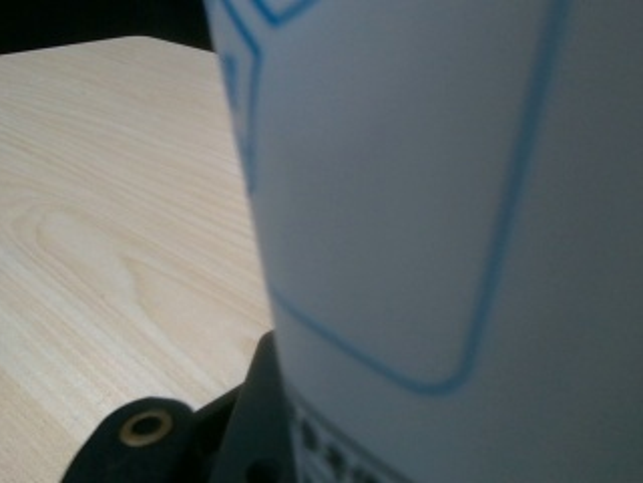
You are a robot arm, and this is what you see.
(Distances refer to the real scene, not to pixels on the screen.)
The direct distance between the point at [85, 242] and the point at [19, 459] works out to 5 in.
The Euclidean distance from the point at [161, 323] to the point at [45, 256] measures 3 in.
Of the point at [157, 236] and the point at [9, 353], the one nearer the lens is the point at [9, 353].
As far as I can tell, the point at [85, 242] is 9 in from the camera.
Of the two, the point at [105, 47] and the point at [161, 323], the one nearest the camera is the point at [161, 323].
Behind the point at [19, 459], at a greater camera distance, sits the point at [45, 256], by 3 in.
